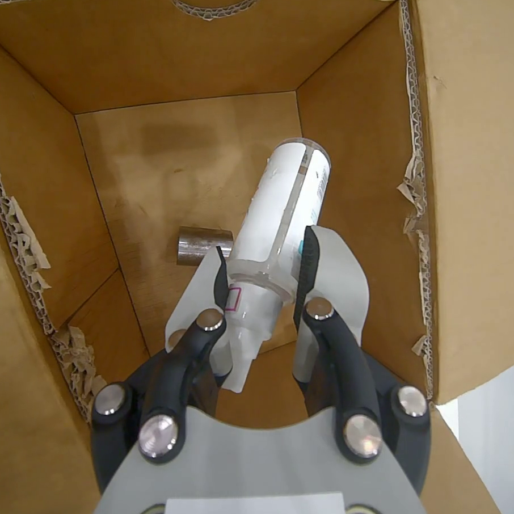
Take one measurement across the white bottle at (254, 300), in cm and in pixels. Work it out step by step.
Real size ≈ 12.6 cm
Opposite edges: (229, 389), (301, 139)
Size in pixels = √((301 − 229)² + (389 − 139)²) = 260 px
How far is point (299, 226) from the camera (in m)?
0.128
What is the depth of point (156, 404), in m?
0.064
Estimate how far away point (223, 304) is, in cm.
10.6
